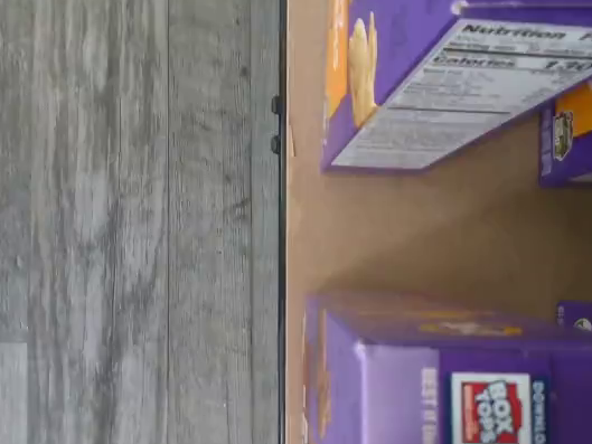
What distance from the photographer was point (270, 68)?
393mm

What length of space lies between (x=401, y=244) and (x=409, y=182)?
0.098 feet

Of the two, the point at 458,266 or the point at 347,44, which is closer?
the point at 347,44

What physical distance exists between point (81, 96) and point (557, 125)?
25.1 cm

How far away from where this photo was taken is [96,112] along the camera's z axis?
382 millimetres

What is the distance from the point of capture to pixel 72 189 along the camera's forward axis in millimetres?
378

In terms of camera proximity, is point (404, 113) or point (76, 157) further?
point (76, 157)

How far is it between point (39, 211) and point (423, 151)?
22.4 centimetres

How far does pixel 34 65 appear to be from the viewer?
38.1 centimetres

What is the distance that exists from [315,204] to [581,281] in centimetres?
13.3

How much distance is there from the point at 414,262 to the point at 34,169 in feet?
0.706

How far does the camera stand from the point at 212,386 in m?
0.377

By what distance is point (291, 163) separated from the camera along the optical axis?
1.059 ft

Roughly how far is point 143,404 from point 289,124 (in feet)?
0.577

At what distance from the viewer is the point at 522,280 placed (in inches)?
12.84

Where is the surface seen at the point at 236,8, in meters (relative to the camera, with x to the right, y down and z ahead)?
(-0.034, -0.123, 0.394)

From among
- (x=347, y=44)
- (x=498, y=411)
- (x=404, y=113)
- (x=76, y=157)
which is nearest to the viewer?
(x=498, y=411)

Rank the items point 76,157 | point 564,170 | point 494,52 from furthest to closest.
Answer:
1. point 76,157
2. point 564,170
3. point 494,52

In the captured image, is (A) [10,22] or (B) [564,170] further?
(A) [10,22]

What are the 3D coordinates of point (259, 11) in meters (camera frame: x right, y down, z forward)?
(-0.021, -0.121, 0.395)

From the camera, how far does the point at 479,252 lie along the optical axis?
1.068 feet

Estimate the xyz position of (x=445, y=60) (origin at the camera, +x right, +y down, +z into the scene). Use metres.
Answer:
(0.033, -0.036, 0.152)

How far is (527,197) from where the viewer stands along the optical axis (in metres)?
0.328
